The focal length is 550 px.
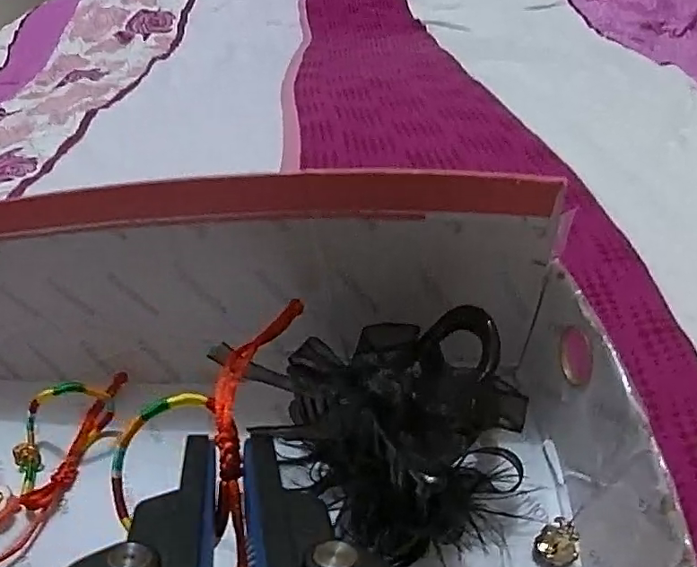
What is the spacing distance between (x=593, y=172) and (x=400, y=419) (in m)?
0.260

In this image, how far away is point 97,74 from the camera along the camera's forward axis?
0.681 meters

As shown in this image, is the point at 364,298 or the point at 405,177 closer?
the point at 405,177

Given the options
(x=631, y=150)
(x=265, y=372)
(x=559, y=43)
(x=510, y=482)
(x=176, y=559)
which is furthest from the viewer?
(x=559, y=43)

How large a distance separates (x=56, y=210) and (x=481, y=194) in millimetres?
131

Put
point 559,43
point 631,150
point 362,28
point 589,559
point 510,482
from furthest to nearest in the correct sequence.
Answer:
point 362,28 → point 559,43 → point 631,150 → point 510,482 → point 589,559

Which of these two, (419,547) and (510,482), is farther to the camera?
(510,482)

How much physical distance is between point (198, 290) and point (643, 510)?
5.94 inches

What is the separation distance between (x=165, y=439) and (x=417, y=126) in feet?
0.981

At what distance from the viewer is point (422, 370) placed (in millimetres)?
156

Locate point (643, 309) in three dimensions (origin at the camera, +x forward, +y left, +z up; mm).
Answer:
(221, -133, -9)

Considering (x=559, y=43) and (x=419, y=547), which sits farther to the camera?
(x=559, y=43)

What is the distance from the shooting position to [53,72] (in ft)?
2.474

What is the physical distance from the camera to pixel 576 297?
155mm

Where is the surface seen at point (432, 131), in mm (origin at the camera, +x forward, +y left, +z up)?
(390, -65, 110)

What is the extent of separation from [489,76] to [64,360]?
0.467m

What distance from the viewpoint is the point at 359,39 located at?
70.8 cm

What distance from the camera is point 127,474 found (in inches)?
6.59

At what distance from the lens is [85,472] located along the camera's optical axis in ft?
0.548

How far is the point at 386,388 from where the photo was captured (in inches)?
5.96

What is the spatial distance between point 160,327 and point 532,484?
14.0 cm

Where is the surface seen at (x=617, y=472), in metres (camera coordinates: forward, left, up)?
(0.131, -0.076, -0.048)

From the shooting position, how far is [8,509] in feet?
0.486
